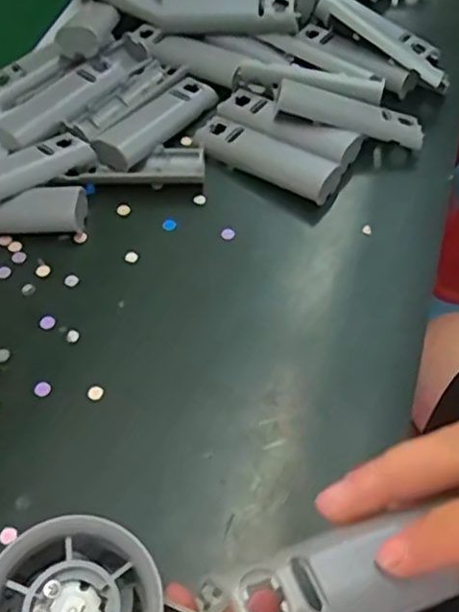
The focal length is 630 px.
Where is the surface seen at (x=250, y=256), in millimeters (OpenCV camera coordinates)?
(13, -31, 399)

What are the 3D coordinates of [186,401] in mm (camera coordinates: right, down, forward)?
(-23, 52, 342)

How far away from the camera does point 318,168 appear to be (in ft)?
1.382

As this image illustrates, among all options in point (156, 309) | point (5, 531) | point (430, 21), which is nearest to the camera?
point (5, 531)

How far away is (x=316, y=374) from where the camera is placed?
345 mm

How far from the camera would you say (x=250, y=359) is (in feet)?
1.173

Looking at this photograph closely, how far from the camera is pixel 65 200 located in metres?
0.399

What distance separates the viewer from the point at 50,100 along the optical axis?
1.494ft

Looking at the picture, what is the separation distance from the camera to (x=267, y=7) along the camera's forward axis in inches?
18.96

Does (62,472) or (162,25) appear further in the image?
(162,25)

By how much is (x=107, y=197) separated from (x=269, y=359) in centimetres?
16.3

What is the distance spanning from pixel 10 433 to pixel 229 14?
353 mm

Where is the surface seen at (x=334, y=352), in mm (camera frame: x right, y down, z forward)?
(60, 26, 354)

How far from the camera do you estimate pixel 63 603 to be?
0.204m

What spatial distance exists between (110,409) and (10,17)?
99.5 centimetres

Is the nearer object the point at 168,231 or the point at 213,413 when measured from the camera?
the point at 213,413

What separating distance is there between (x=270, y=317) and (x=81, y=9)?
33.3 cm

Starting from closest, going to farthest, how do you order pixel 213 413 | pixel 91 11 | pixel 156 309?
1. pixel 213 413
2. pixel 156 309
3. pixel 91 11

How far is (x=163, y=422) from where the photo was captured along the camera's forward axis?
1.100 ft

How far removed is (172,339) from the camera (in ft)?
1.189

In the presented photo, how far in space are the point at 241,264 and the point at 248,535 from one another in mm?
168

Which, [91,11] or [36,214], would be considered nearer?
[36,214]

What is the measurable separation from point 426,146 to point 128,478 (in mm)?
306
